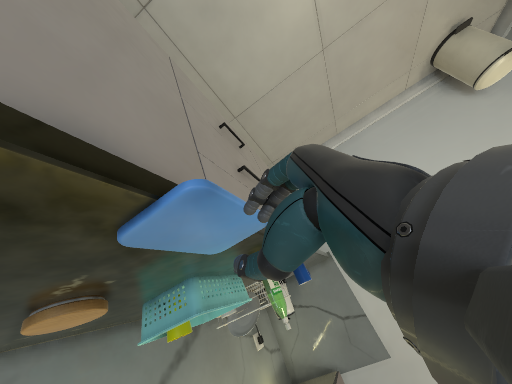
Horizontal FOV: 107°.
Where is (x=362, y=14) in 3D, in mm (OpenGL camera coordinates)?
(539, 899, -968)

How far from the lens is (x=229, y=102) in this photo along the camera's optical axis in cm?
108.5

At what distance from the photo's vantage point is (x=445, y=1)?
3.527ft

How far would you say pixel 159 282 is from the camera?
44.8 cm

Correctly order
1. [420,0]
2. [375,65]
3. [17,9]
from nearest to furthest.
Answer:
1. [17,9]
2. [420,0]
3. [375,65]

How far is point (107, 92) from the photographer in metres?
0.29

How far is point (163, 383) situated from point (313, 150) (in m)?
0.94

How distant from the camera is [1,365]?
0.42m

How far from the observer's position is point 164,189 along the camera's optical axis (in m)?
0.23

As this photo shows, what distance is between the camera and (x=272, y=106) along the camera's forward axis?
1.21m

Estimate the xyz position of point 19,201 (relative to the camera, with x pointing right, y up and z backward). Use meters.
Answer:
(-0.193, -0.008, -0.156)

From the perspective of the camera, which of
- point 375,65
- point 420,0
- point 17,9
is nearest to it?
point 17,9

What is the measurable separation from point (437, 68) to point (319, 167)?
2.18 meters

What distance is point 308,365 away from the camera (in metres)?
1.25

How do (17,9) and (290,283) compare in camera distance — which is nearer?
(17,9)

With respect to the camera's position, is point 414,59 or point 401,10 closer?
point 401,10

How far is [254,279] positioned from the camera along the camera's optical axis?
0.456 feet

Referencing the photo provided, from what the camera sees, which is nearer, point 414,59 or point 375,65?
point 375,65

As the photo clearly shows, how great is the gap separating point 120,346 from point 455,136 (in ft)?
6.94

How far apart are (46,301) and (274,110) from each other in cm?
125.8

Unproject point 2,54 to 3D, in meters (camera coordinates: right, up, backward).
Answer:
(-0.241, 0.131, -0.182)

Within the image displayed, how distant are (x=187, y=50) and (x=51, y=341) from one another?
1080 millimetres

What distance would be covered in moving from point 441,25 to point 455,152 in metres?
0.80
